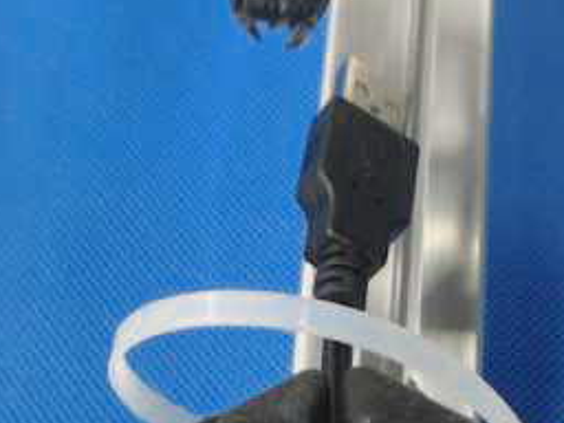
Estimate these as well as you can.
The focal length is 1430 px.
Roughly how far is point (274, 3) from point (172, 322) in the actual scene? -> 1.5 in
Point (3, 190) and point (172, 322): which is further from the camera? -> point (3, 190)
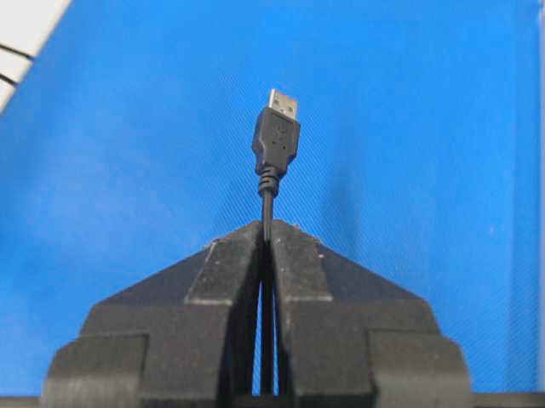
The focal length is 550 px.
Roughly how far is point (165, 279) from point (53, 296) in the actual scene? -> 5.1 in
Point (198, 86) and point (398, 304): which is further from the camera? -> point (198, 86)
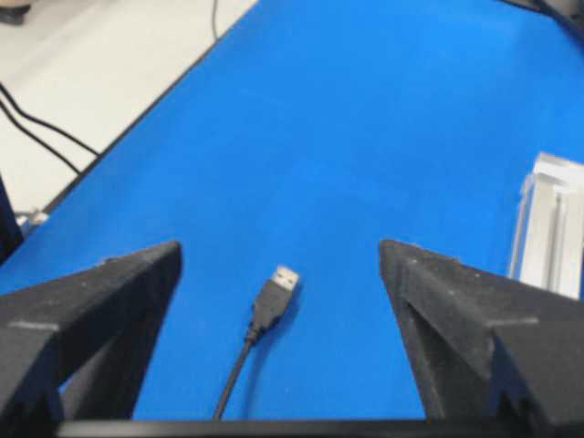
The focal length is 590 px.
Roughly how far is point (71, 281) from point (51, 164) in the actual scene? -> 44.5 in
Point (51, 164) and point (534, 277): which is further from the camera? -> point (51, 164)
